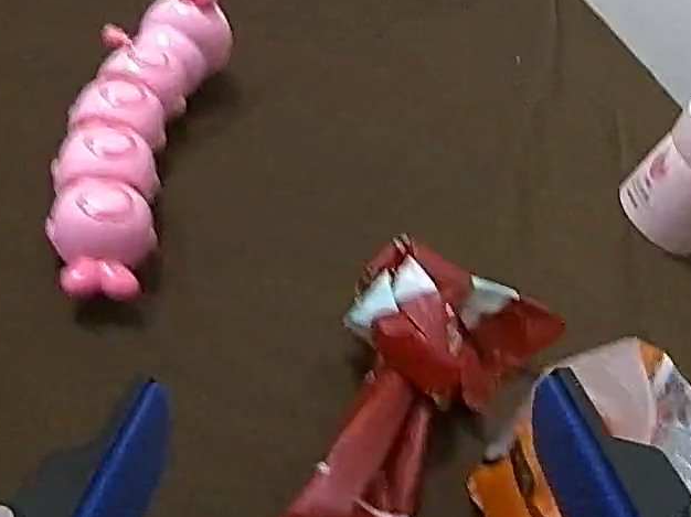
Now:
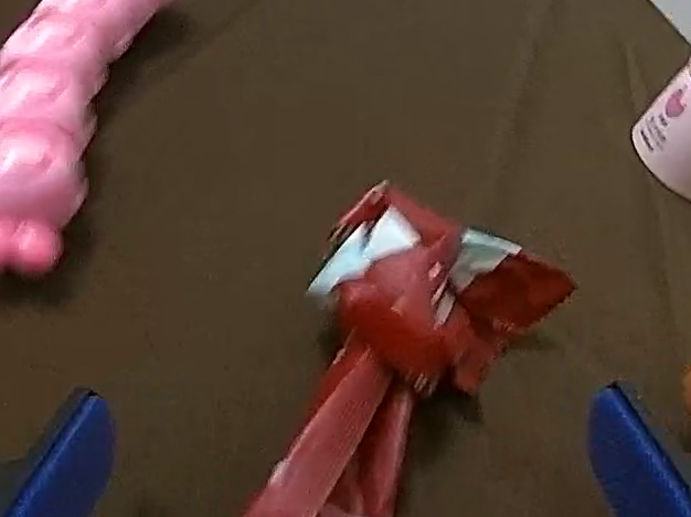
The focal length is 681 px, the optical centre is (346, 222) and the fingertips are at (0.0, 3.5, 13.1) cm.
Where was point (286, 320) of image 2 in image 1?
[326, 347]
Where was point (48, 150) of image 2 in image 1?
[121, 200]
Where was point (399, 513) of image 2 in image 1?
[418, 508]
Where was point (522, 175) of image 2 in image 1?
[524, 230]
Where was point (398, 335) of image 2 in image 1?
[418, 361]
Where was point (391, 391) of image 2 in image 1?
[412, 407]
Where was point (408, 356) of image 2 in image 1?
[427, 378]
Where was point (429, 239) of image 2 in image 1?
[443, 284]
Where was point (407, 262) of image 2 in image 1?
[425, 303]
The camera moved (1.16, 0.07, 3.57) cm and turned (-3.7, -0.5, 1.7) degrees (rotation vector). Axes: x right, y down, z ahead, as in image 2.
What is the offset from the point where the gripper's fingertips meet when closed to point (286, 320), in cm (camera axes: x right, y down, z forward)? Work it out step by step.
Same point in image 1: (326, 347)
Lens distortion: small
Corrected for the turn = (326, 347) rotated by (3.7, 0.5, -1.7) degrees = (335, 302)
Parallax in x = 335 - 286 = 49 px
Pixels from centre = 335 - 346 = -11 px
Depth = (focal length * move right - pixels from centre * move ahead) / parallax = (681 * 1.16 - (-11) * 3.57) / 49 = (789.96 - (-39.27)) / 49 = 829.23 / 49 = 16.9 cm
Right of the camera = (x - centre x) * depth / focal length = (286 - 346) * 16.9 / 681 = -1.5 cm
Down from the camera = (y - centre y) * depth / focal length = (320 - 222) * 16.9 / 681 = 2.4 cm
Offset = (right, down, depth) - fingertips = (-1.5, 2.4, 16.9) - (0.0, 3.5, 13.1) = (-1.5, -1.1, 3.8) cm
Would the fingertips close on that exact spot? no
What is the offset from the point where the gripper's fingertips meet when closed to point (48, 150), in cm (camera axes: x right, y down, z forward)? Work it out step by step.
Same point in image 1: (121, 200)
Lens distortion: too large to triangulate
Estimated depth ≈ 15.7 cm
Right of the camera ≈ -7.4 cm
Down from the camera ≈ -1.8 cm
Offset = (right, down, depth) - fingertips = (-7.4, -1.8, 15.7) - (0.0, 3.5, 13.1) = (-7.4, -5.3, 2.6) cm
Would the fingertips close on that exact spot? no
